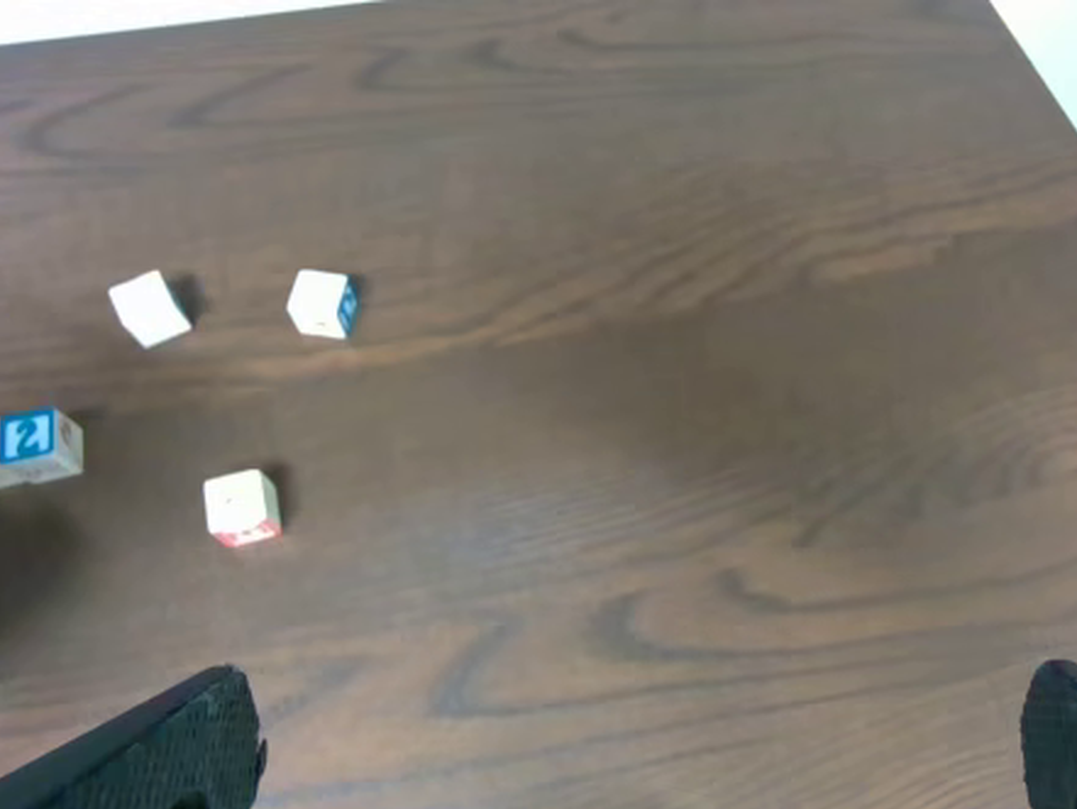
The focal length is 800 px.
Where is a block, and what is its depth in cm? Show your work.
Position in the image: (240, 492)
Edges: (234, 473), (248, 542)
Size in pixels = √((248 − 234)² + (542 − 473)²) = 70 px
Real size ≈ 3.9 cm
Depth = focal length × real size ÷ size in pixels = 800 × 3.9 ÷ 70 = 44.6 cm
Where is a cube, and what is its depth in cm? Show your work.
Position in the image: (323, 301)
Edges: (290, 299), (358, 309)
Size in pixels = √((358 − 290)² + (309 − 299)²) = 69 px
Real size ≈ 4.1 cm
Depth = focal length × real size ÷ size in pixels = 800 × 4.1 ÷ 69 = 47.5 cm
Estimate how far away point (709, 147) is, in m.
0.606
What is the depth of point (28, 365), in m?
0.493
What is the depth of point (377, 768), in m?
0.410
